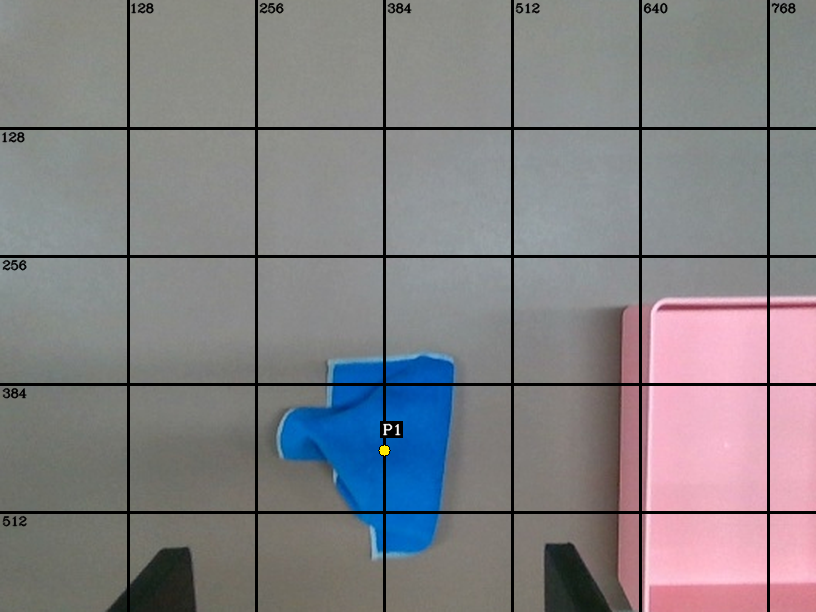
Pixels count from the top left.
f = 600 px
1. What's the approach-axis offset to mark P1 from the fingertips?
0.418 m.
